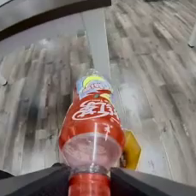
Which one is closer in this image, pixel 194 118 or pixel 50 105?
pixel 194 118

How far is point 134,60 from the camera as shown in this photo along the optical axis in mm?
1217

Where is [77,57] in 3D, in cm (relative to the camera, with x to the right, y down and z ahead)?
(-21.5, -43.1, 134.2)

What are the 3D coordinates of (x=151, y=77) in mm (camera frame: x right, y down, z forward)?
(459, -179, 1082)

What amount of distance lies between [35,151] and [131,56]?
46.93 inches

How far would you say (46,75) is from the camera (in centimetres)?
126.0

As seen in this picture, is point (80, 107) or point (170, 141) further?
point (170, 141)

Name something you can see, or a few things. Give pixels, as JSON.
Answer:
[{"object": "clear plastic bottle", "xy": [91, 129]}]

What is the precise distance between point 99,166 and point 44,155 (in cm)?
89.4

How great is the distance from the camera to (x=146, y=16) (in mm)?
1692

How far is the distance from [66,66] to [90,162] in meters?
1.297

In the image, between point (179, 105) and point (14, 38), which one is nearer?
point (14, 38)

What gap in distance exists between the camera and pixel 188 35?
1364mm

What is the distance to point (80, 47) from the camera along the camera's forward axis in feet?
4.712

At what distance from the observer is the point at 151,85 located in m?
1.040

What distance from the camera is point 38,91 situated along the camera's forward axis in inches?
45.63

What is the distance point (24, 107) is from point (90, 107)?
1172 mm

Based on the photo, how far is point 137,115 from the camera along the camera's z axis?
0.911 meters
